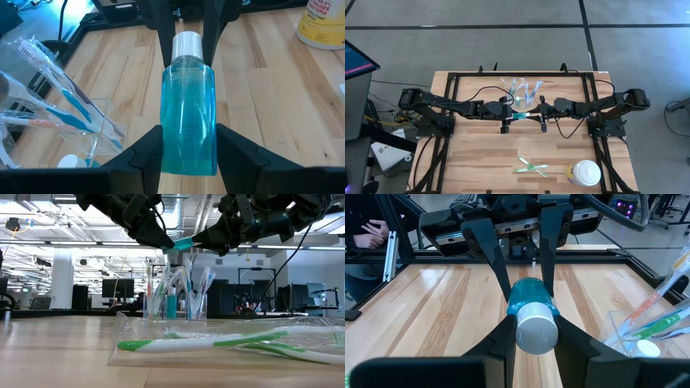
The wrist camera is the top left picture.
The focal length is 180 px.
Q1. Could a parallel gripper set to 2 inches close around the bottle at 188,116? True or false?
A1. True

Q2. Depth reading at the bottle at 188,116? No need to be exact.
A2. 4 inches or so.

